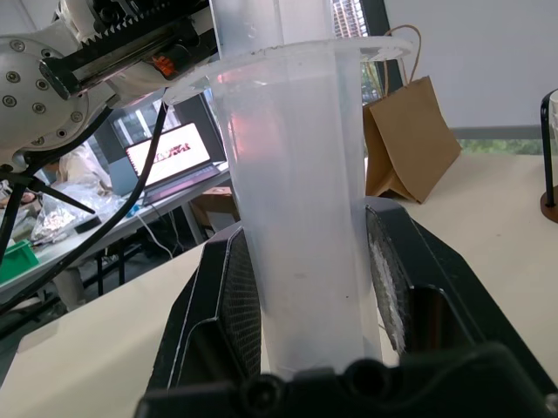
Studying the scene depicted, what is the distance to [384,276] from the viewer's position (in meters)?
0.078

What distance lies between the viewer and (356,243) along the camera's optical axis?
86 millimetres

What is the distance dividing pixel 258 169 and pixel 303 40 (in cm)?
3.1

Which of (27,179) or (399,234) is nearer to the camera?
(399,234)

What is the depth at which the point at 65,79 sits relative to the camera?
0.387ft

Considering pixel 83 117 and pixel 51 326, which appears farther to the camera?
pixel 51 326

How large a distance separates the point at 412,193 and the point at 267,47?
47.7 centimetres

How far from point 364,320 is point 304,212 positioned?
3.6 cm

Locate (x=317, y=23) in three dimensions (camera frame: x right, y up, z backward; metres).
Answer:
(0.010, 0.043, -0.079)

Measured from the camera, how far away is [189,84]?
0.080 meters

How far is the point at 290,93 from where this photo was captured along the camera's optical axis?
0.076m

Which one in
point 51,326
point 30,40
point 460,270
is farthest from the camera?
point 51,326

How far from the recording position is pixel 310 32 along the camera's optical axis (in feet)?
0.260

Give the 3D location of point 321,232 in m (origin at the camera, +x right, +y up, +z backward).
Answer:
(0.011, -0.005, -0.082)

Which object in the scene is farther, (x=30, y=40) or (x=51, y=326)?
(x=51, y=326)

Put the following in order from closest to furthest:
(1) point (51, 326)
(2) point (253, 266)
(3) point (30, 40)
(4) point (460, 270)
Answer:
(4) point (460, 270), (2) point (253, 266), (3) point (30, 40), (1) point (51, 326)

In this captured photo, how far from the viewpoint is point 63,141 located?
19.2 cm

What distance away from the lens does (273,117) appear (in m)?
0.077

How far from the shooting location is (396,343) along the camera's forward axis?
2.76 inches

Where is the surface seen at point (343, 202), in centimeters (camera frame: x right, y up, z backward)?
(1.6, 0.2, -8.2)

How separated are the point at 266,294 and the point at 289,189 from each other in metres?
0.029

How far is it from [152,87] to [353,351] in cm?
18.2

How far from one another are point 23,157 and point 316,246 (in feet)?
0.666
